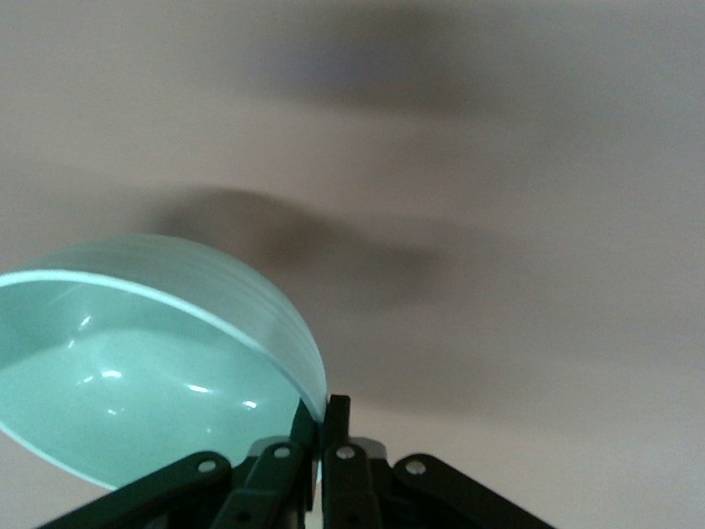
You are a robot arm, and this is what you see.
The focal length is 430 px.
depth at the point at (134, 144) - 0.189 metres
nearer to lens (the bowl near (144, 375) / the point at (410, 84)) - The point at (410, 84)
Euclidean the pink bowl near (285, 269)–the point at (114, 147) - Pink bowl not visible
